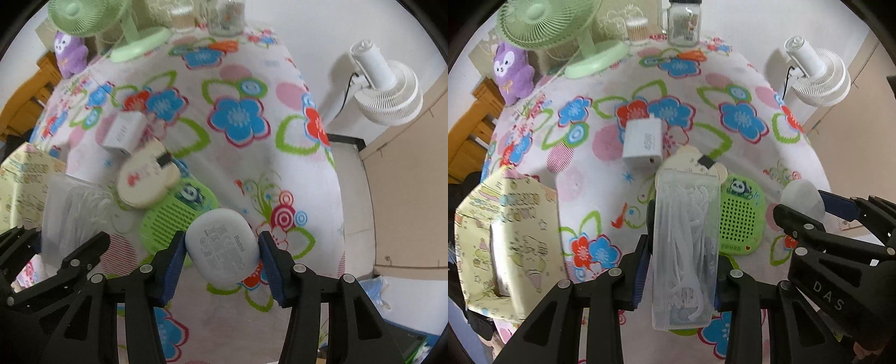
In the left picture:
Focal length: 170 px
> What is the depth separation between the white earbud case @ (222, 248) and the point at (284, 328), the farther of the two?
1.6 inches.
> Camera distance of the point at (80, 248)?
3.4 inches.
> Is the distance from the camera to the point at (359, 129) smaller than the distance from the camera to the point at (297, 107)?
No.
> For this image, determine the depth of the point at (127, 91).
9.2 inches.
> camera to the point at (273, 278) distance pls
3.2 inches.
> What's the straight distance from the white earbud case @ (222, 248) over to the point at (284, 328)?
5.9 inches.
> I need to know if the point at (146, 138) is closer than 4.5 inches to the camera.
No.
